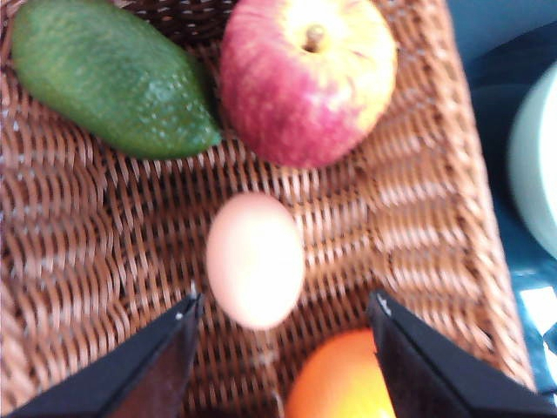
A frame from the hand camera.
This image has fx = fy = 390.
Which sits closer to the frame's left border: the green avocado or the egg near (256, 260)?
=> the green avocado
Trimming the picture from its right side, which would disappear sooner: the green avocado or the egg near (256, 260)?
=> the egg
